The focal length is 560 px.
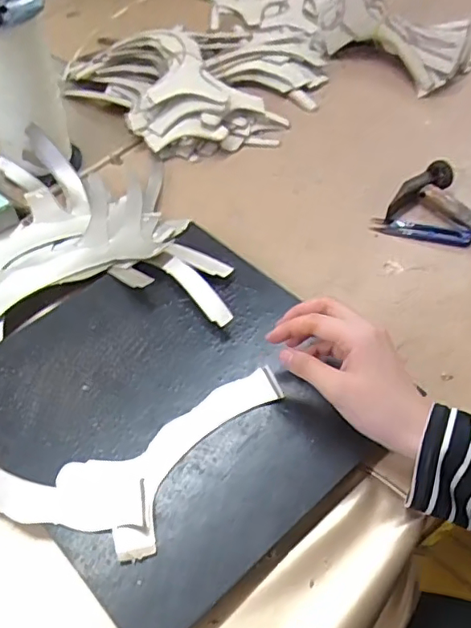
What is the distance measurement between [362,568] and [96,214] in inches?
17.63

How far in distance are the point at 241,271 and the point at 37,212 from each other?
24.5 cm

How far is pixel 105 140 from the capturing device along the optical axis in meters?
0.766

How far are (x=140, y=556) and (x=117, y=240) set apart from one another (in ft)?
1.059

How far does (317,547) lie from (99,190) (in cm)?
46.6

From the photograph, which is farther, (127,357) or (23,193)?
(23,193)

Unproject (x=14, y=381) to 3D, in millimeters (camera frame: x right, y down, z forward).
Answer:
(-191, 59, 473)

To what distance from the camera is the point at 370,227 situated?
0.632m

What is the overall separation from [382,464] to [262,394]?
0.112 m

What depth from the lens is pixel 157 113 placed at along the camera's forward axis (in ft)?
2.354

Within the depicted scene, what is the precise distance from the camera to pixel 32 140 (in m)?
0.639

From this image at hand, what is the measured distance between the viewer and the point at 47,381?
1.555ft

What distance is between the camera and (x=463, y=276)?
57.5 centimetres

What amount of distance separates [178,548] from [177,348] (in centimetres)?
17.9

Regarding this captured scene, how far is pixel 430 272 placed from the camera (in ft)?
1.896

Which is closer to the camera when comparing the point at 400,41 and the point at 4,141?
the point at 4,141

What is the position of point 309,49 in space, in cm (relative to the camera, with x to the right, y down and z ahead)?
(10.6, -37.7, 87.3)

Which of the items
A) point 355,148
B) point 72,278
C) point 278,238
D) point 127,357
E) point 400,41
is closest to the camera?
point 127,357

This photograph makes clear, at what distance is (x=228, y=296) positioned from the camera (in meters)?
0.534

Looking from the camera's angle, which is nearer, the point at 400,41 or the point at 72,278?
the point at 72,278

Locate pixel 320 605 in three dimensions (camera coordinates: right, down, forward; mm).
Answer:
(62, 211, 383)

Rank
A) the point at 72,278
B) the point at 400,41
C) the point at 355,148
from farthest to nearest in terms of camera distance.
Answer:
1. the point at 400,41
2. the point at 355,148
3. the point at 72,278

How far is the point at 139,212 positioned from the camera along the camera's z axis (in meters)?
0.613
